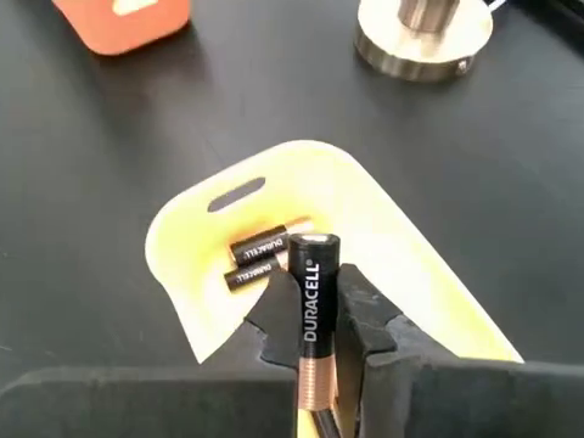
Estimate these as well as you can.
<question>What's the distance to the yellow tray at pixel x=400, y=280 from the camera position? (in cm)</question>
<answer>20 cm.</answer>
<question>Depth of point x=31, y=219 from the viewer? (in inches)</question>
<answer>10 in.</answer>
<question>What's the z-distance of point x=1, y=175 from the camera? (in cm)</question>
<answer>26 cm.</answer>
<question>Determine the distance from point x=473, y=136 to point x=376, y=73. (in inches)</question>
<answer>3 in.</answer>
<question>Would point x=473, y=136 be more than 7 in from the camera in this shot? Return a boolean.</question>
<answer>True</answer>
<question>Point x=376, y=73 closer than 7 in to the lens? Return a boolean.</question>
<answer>False</answer>
